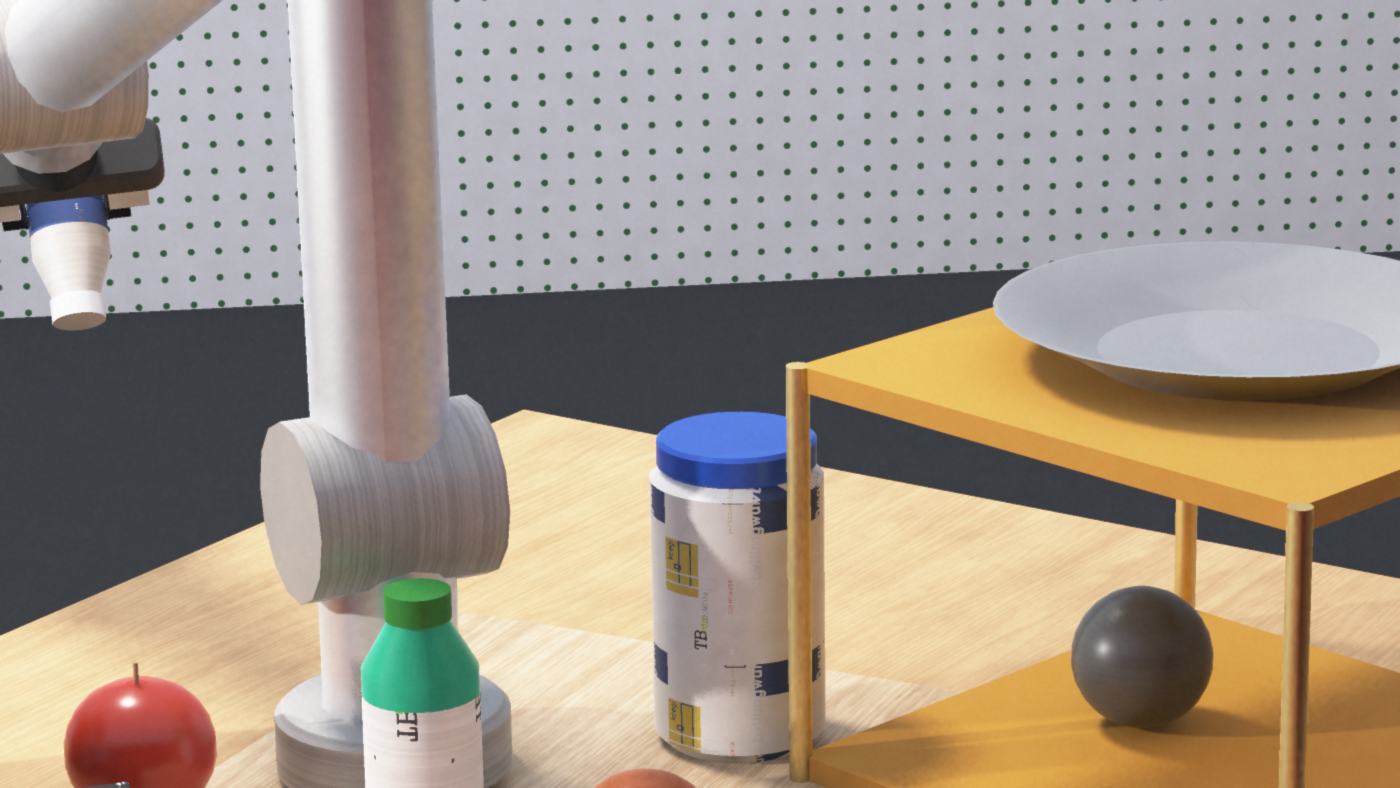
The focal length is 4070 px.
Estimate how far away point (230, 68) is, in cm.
517.4
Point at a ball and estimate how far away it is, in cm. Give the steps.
Position in the image: (1142, 656)
Endpoints: (1071, 657), (1212, 657)
Apparent span = 1212 - 1071 = 141 px
Real span ~ 6.5 cm
Distance from the camera = focal length * real span / apparent span = 4070 * 6.5 / 141 = 187.6 cm
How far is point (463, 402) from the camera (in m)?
1.87
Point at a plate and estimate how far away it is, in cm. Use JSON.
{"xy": [1216, 317], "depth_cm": 188.2}
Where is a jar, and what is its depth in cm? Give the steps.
Position in the image: (728, 587)
Endpoints: (717, 413), (720, 761)
Apparent span = sqrt((720 - 717)**2 + (761 - 413)**2) = 348 px
Real span ~ 16.3 cm
Distance from the camera = focal length * real span / apparent span = 4070 * 16.3 / 348 = 190.6 cm
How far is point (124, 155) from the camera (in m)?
2.23
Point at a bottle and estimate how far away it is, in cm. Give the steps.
Position in the image: (421, 694)
Endpoints: (361, 685), (479, 681)
Apparent span = sqrt((479 - 361)**2 + (685 - 681)**2) = 118 px
Real span ~ 5.2 cm
Distance from the camera = focal length * real span / apparent span = 4070 * 5.2 / 118 = 179.4 cm
